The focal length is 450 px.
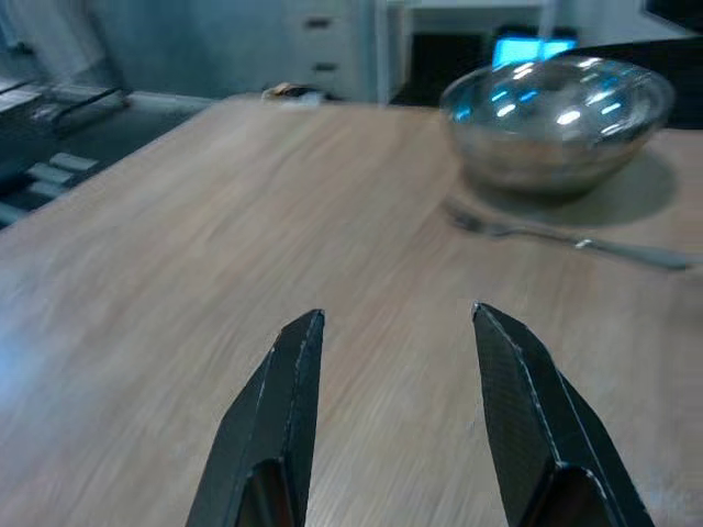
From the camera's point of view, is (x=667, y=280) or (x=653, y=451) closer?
(x=653, y=451)

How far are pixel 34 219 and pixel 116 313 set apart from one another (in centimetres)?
21.2

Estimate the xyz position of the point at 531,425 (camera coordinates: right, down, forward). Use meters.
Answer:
(0.029, 0.027, 0.071)

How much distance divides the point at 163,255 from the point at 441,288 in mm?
238

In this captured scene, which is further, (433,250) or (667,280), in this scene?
(433,250)

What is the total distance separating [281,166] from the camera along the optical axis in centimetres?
47.3

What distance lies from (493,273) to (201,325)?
0.202 metres

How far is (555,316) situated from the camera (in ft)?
0.854

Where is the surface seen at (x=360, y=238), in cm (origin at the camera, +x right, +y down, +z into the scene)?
(0.5, -1.7, 35.3)

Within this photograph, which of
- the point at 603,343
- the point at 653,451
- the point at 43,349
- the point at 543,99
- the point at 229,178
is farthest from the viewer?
the point at 229,178

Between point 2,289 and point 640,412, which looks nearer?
point 640,412

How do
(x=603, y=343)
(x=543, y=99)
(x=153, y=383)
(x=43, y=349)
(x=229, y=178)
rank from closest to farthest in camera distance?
(x=603, y=343) < (x=153, y=383) < (x=43, y=349) < (x=543, y=99) < (x=229, y=178)

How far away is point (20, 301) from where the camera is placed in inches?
14.09

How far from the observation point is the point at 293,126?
0.549m

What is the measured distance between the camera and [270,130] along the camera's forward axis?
554 mm

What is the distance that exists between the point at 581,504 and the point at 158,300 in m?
0.327

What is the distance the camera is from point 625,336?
241 mm

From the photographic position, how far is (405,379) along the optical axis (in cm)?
24.7

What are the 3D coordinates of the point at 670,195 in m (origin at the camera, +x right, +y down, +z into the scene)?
(0.230, -0.047, 0.321)

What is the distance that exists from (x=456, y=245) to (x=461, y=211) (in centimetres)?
4.3

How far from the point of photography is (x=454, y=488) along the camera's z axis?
7.82 inches

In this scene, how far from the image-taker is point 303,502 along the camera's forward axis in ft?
0.248

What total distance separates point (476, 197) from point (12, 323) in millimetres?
378
